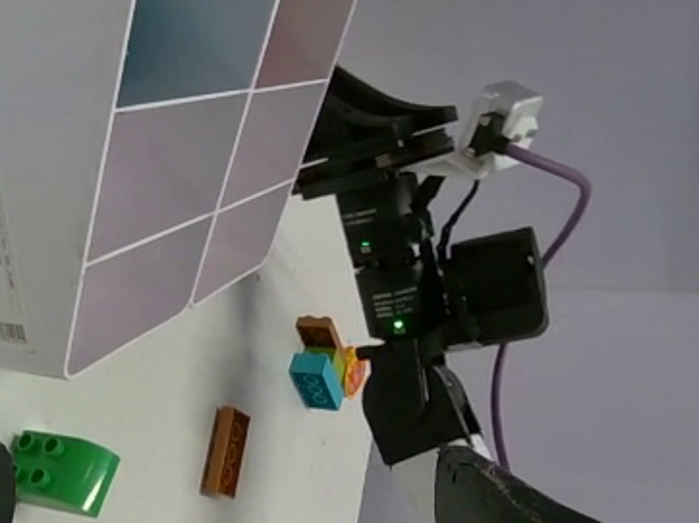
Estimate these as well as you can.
If a tracker's offset is estimated x minus true x (rightward positive), and it put the estimate on the brown lego at (221, 473) when the truth was the green lego at (62, 473), is the offset negative or positive?
A: positive
B: negative
A

Rotate the picture so its left edge becomes the top. Is the green lego at (62, 473) now above or below the brown lego at (221, 473)?
A: below
B: above
B

To bring the camera into contact with one of the brown lego at (221, 473) or the green lego at (62, 473), which needs less travel?
A: the green lego
B: the brown lego
A

